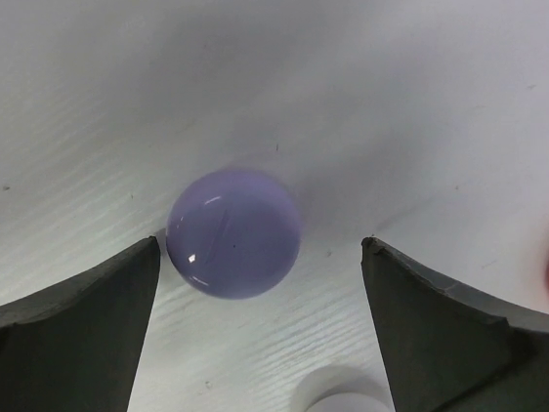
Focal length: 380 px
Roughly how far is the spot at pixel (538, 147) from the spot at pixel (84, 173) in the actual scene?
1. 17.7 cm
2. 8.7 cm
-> 1.
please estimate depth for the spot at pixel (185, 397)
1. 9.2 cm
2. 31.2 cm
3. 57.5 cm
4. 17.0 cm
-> 4.
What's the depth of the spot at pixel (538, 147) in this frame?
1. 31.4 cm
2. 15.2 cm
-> 2.
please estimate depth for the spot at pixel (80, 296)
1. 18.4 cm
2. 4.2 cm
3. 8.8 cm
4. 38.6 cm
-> 3.
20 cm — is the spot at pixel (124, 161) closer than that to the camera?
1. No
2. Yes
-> 2.
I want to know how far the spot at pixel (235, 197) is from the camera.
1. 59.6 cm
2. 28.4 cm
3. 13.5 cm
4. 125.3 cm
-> 3.
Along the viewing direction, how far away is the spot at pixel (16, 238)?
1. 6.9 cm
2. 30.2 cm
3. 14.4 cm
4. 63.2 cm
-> 3.
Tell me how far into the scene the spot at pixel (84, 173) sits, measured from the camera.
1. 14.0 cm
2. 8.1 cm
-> 1.
